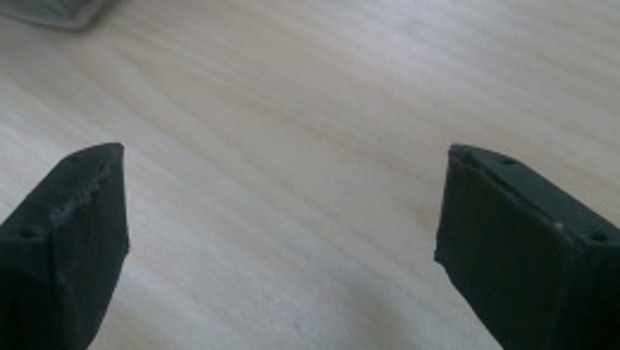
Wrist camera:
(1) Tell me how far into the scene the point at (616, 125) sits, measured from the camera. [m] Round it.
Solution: 0.17 meters.
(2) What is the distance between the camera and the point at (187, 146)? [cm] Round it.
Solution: 14 centimeters.
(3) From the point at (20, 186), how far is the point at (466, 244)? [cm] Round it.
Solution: 11 centimeters.
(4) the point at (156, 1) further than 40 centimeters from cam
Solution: No.
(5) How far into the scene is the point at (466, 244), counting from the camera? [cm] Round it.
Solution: 9 centimeters.
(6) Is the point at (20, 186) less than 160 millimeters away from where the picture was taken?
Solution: Yes.
